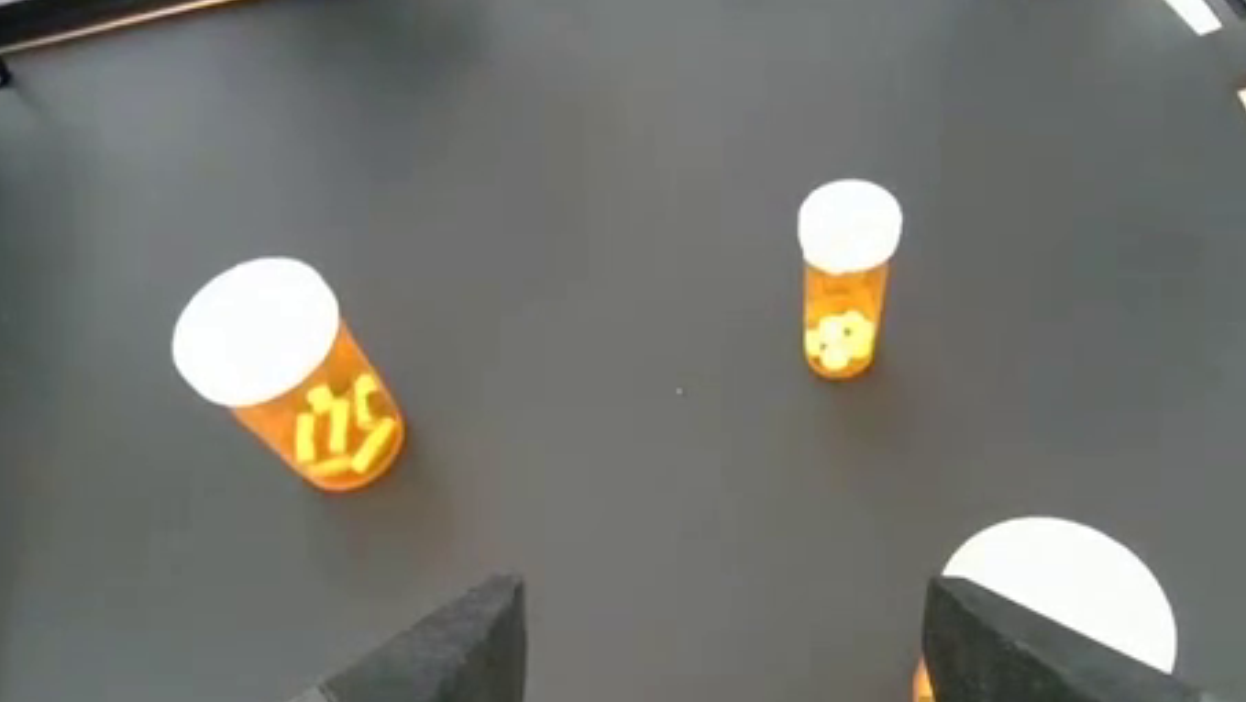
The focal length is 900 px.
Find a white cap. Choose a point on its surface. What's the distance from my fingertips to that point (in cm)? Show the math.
Where the fingertips would meet: pixel (722, 630), depth: about 11.0 cm
White cap: pixel (257, 328), depth: about 24.4 cm
Ahead = object depth - fingertip depth = 24.4 - 11.0 = 13.4 cm
Right of the fingertips: about -11.5 cm
Down from the fingertips: about -5.9 cm
Distance = sqrt(ahead^2 + right^2 + down^2) = sqrt(13.4^2 + (-11.5)^2 + (-5.9)^2) = 18.6 cm
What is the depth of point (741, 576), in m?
0.260
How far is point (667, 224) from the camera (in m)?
0.324
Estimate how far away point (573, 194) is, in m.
0.338
